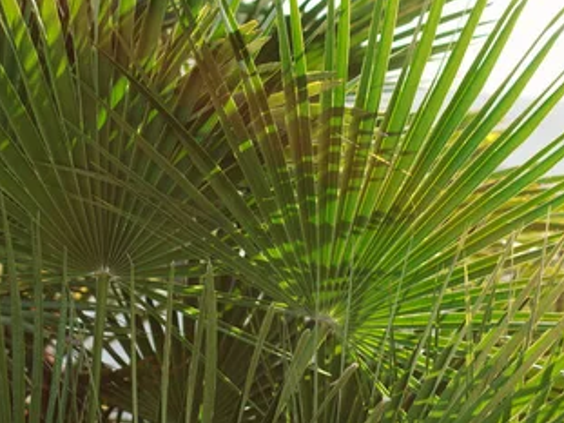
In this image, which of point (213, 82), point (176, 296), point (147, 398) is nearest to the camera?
point (213, 82)

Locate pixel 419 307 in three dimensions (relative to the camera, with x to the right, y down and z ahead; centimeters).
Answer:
(9, 6, 73)

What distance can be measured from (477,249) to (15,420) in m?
0.33

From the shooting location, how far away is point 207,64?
0.68m

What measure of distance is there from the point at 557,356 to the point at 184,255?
28cm

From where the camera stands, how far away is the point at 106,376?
3.38 ft

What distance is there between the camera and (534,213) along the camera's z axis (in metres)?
0.75

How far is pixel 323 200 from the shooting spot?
2.29 feet

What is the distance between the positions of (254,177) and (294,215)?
0.12 ft

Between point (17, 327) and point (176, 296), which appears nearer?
point (17, 327)

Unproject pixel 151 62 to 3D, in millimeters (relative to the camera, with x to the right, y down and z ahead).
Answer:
(-88, -100, 762)

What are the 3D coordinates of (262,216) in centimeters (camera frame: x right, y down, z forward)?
(-1, 0, 72)

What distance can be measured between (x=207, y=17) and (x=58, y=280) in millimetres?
206

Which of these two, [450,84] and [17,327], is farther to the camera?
[450,84]

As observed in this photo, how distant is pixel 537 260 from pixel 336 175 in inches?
8.1

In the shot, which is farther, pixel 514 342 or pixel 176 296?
pixel 176 296

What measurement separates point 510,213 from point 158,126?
0.25 meters

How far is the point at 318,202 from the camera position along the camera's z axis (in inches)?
27.5

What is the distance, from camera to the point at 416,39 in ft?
2.22

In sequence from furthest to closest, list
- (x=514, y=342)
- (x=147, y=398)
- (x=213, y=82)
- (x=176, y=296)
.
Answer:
(x=147, y=398)
(x=176, y=296)
(x=213, y=82)
(x=514, y=342)

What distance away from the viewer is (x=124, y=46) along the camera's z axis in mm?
722

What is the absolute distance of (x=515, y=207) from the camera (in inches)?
29.8

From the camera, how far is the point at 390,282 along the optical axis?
72cm
